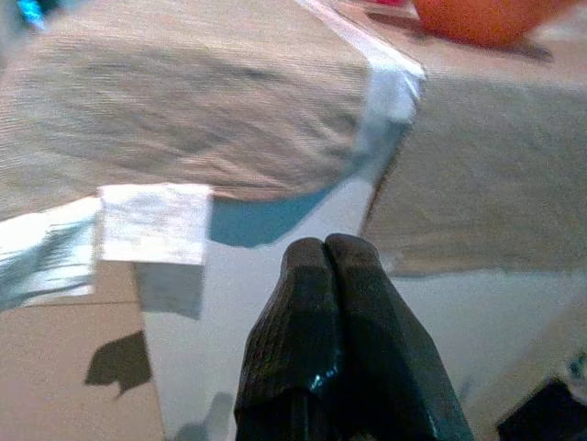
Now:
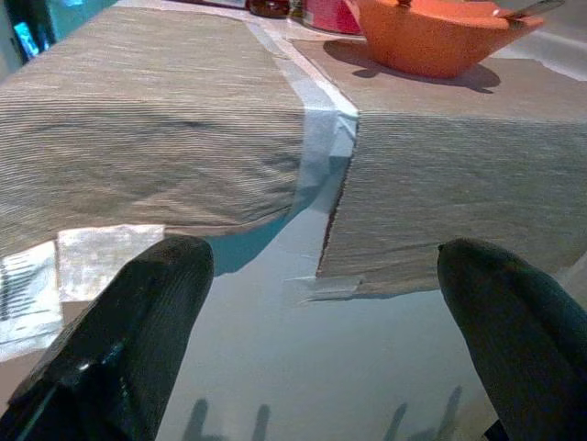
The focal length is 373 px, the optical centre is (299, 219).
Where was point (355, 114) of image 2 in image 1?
[420, 71]
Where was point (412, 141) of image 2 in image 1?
[474, 106]
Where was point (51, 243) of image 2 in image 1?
[93, 198]
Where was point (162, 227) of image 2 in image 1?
[208, 188]
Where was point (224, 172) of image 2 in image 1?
[280, 128]
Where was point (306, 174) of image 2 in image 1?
[362, 136]
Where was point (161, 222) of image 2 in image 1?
[208, 182]
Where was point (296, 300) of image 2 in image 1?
hidden
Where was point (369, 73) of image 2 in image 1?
[419, 36]
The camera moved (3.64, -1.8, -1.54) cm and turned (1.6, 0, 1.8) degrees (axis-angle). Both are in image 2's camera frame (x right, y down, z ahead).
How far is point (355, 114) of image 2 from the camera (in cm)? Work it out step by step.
In image 1: (420, 71)
Lens distortion: small
Without the rotation = (420, 71) rotated by (-1.6, 0, -1.8) degrees = (414, 79)
Parallax in x = 414 - 355 = 59 px
Pixels from centre = 414 - 299 = 115 px
Depth = (focal length * move right - pixels from centre * move ahead) / parallax = (373 * 3.64 - 115 * (-1.54)) / 59 = (1357.72 - (-177.1)) / 59 = 1534.82 / 59 = 26.0 cm
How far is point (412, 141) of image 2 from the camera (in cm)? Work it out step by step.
In image 1: (474, 106)
Lens distortion: small
Without the rotation = (474, 106) rotated by (-1.6, 0, -1.8) degrees = (469, 112)
Parallax in x = 469 - 412 = 57 px
Pixels from centre = 469 - 299 = 170 px
Depth = (focal length * move right - pixels from centre * move ahead) / parallax = (373 * 3.64 - 170 * (-1.54)) / 57 = (1357.72 - (-261.8)) / 57 = 1619.52 / 57 = 28.4 cm
